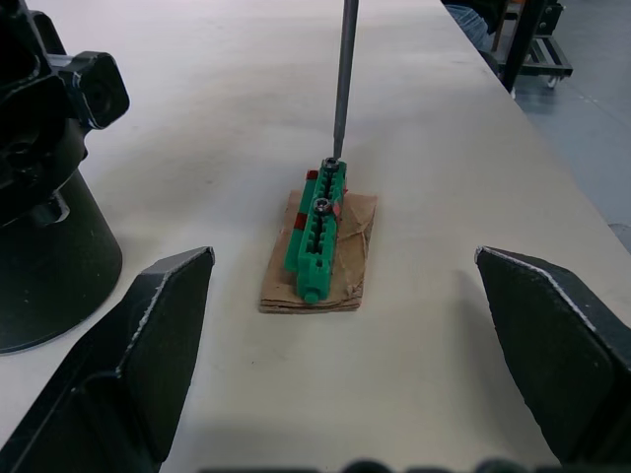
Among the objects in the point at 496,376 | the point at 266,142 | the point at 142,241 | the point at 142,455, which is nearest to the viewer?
the point at 142,455

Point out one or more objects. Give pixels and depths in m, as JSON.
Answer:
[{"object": "green-topped block", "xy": [321, 232], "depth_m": 0.106}]

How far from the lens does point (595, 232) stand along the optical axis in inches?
4.80

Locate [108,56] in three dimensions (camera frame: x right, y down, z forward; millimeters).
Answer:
(-41, -36, 76)

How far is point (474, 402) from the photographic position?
0.283 feet

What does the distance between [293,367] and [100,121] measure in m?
0.068

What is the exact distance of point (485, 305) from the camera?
104mm

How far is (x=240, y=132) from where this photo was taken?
0.568 feet

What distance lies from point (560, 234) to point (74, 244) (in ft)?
0.457

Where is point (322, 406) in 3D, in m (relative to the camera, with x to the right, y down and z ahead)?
(0.002, 0.038, 0.087)

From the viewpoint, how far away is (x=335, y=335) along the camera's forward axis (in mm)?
99

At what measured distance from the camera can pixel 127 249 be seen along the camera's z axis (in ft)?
0.402

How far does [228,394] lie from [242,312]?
22mm

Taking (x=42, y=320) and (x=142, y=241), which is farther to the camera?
(x=142, y=241)

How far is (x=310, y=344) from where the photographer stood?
9.8 cm

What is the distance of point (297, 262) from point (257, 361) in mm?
26

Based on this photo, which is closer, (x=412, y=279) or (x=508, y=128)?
(x=412, y=279)

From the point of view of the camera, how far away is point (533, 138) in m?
0.164
